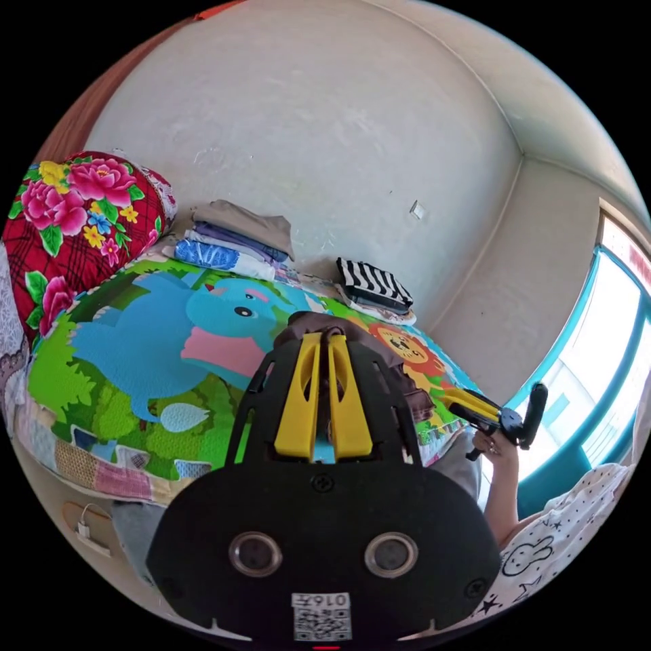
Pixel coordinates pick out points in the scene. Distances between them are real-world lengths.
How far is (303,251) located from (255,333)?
2.616ft

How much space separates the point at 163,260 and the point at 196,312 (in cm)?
35.6

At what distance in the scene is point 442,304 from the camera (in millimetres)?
1789

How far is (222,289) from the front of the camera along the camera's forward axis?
1.778 ft

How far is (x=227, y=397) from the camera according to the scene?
0.268 m

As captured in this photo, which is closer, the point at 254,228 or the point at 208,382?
the point at 208,382

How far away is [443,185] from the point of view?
1035mm

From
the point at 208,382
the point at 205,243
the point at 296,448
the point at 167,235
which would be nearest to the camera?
the point at 296,448

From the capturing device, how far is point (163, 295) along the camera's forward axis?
369mm

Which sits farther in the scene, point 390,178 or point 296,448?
point 390,178

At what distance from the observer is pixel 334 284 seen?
1.203 metres

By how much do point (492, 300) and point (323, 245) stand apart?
1.720 m

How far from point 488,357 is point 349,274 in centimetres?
154.3

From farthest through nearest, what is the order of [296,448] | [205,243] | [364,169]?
[364,169]
[205,243]
[296,448]

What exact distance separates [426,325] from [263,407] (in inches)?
83.48

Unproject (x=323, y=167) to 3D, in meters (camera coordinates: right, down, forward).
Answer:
(-0.025, -0.884, 0.808)

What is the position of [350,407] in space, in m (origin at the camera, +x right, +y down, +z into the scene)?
(0.010, 0.031, 0.075)

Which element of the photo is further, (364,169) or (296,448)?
(364,169)

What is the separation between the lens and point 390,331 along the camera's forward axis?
0.918m

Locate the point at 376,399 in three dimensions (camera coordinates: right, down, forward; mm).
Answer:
(21, 29, 78)

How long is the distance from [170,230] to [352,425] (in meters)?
1.155

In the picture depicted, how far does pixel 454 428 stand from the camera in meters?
0.450

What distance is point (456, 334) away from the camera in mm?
1697
